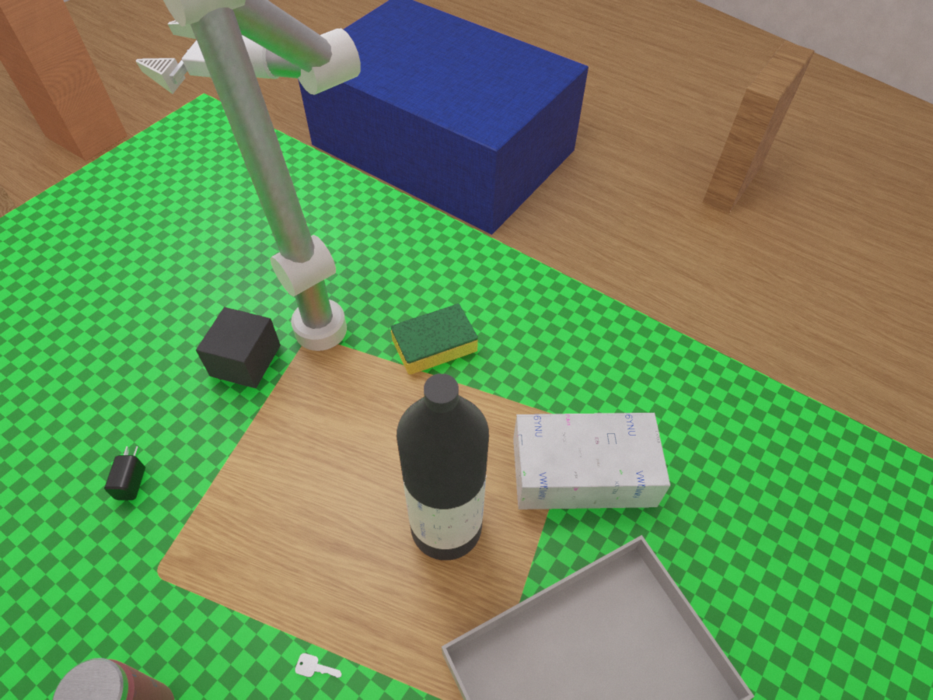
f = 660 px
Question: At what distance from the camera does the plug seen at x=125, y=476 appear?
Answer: 80.8 cm.

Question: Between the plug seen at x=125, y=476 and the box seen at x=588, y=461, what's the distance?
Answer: 56.3 cm.

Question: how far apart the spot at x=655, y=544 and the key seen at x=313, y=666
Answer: 41.8 cm.

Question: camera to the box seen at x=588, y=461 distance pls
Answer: 79.5 cm.

